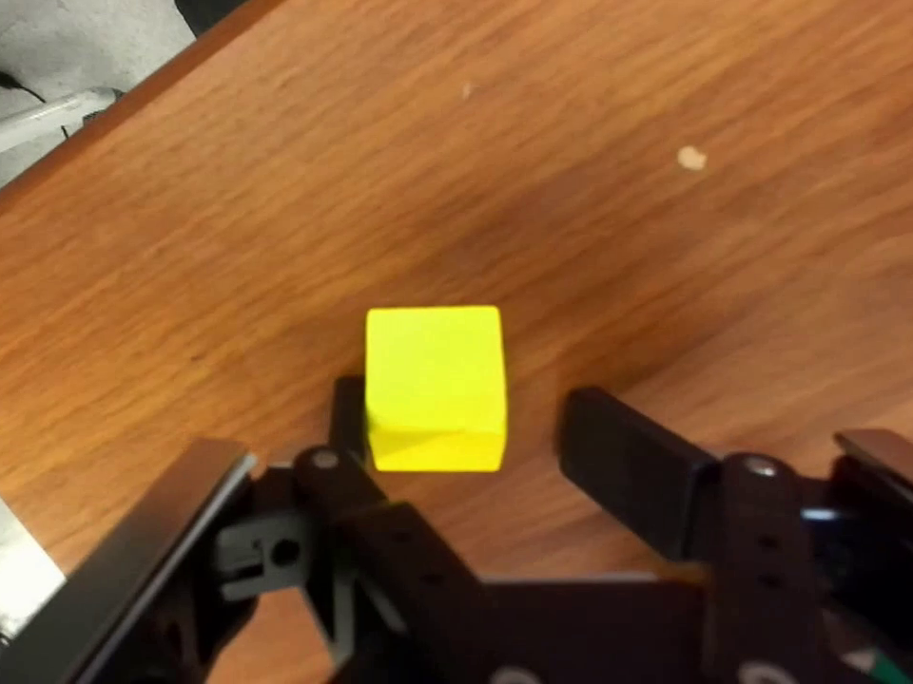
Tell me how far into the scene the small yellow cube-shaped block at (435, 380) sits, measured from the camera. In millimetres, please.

147 mm

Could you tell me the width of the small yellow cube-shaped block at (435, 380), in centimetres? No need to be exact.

3 cm

